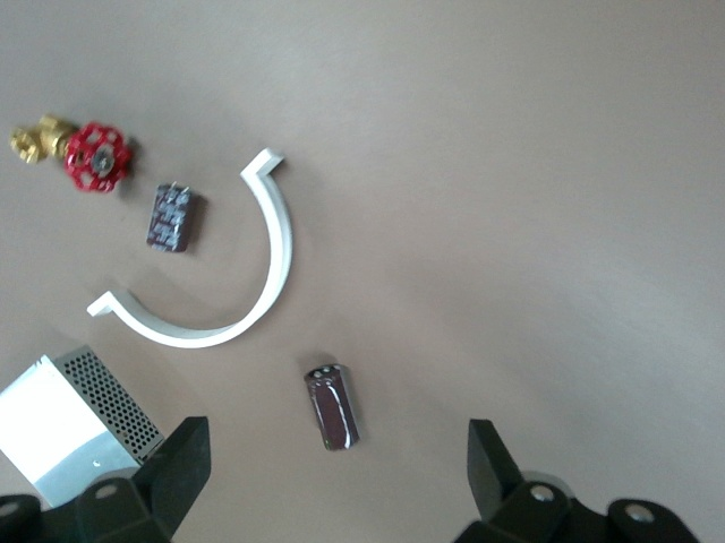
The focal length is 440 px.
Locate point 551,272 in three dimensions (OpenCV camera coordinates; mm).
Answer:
(135, -3, 319)

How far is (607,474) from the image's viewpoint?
1.128 feet

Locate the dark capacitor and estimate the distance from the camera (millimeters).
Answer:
(332, 407), 340 millimeters

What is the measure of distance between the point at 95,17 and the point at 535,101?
32.7 cm

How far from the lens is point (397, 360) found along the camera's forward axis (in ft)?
1.139

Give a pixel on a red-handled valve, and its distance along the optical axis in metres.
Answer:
[96, 156], 0.308 metres

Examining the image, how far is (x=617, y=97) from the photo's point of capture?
0.292 meters

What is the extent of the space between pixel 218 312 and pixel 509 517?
0.307 meters

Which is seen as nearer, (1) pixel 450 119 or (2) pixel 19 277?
(1) pixel 450 119

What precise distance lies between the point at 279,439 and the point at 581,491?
25.1 centimetres

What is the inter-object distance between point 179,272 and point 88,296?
8.8 cm

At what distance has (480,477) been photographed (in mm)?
132

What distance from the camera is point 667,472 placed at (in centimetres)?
33.7

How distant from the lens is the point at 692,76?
285 millimetres

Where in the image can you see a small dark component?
[171,217]

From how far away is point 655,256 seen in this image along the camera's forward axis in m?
0.308

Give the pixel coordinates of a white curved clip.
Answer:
[250, 318]

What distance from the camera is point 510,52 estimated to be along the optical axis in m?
0.295

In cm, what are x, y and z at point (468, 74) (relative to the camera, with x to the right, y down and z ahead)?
(7.0, -14.0, 30.1)

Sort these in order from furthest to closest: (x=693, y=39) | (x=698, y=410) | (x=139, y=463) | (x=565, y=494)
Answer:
(x=139, y=463), (x=698, y=410), (x=693, y=39), (x=565, y=494)

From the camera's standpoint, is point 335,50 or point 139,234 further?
point 139,234
